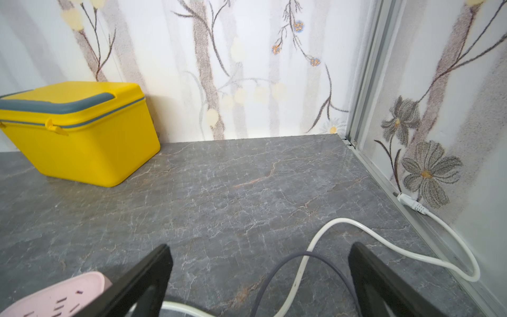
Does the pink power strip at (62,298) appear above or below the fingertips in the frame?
below
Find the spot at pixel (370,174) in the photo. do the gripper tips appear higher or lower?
lower
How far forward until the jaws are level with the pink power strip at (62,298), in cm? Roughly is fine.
4 cm
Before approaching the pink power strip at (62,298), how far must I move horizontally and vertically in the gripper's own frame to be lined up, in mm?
left by 197 mm, down by 114 mm
